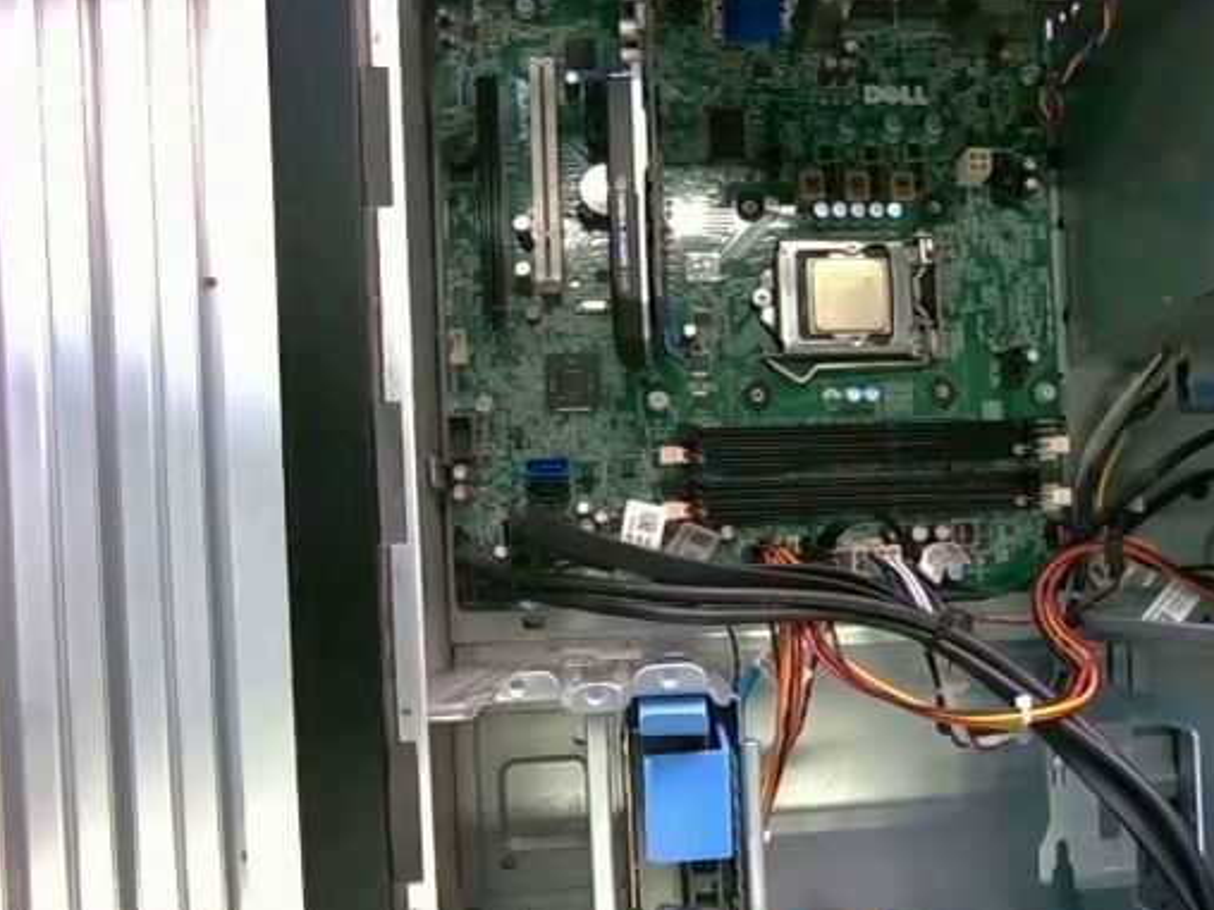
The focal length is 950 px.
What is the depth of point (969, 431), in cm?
37.6
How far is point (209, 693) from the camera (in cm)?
36.4
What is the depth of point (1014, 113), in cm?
38.2
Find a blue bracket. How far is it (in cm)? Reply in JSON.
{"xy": [679, 741], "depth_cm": 23.4}
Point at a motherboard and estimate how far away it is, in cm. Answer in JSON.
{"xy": [749, 228], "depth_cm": 37.0}
